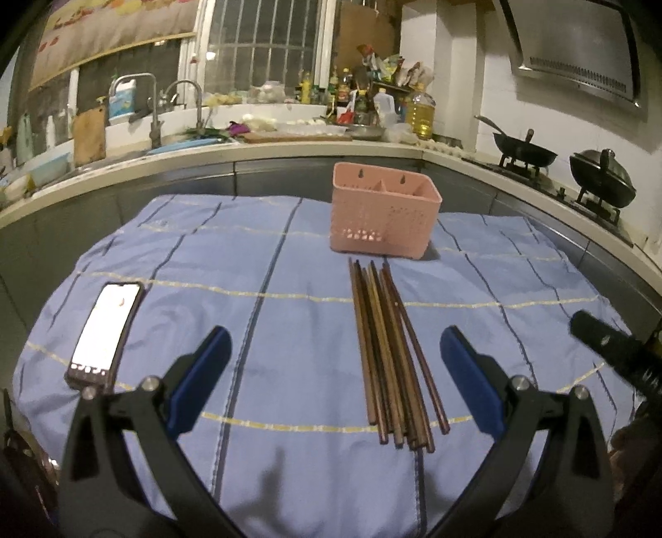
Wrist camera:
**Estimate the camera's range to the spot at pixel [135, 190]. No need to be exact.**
The image puts the spot at pixel [135, 190] at a depth of 54 cm.

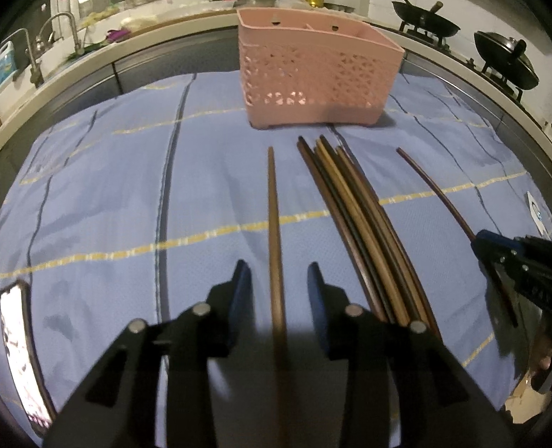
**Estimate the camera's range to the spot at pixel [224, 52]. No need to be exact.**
The image puts the spot at pixel [224, 52] at a depth of 48 cm.

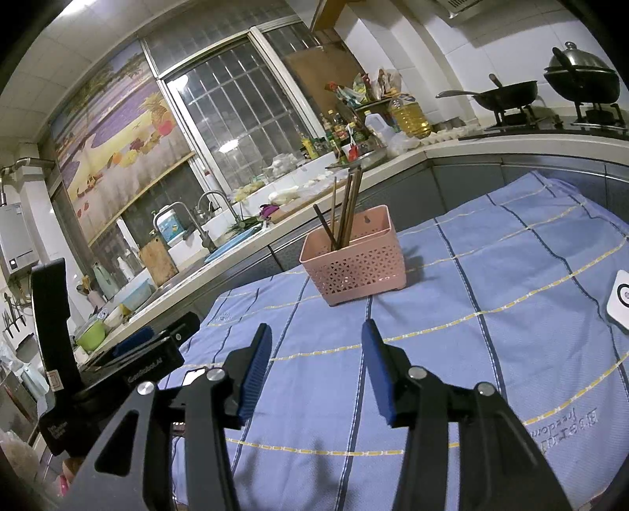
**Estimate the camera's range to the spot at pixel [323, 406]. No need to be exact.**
The image puts the spot at pixel [323, 406] at a depth of 27 cm.

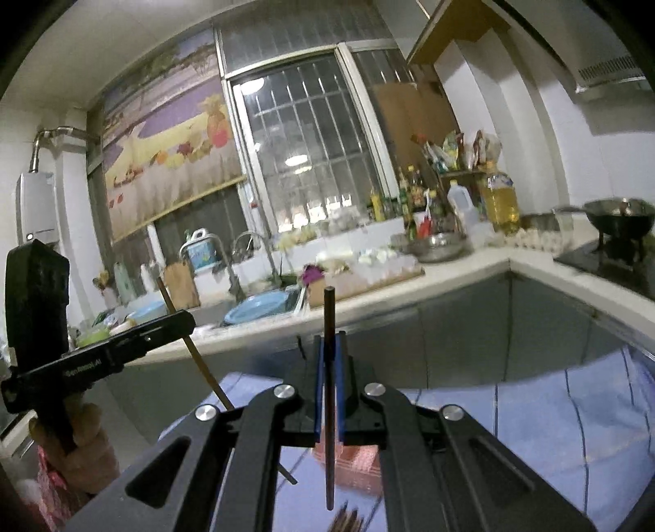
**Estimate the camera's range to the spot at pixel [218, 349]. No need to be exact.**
The image puts the spot at pixel [218, 349] at a depth of 75 cm.

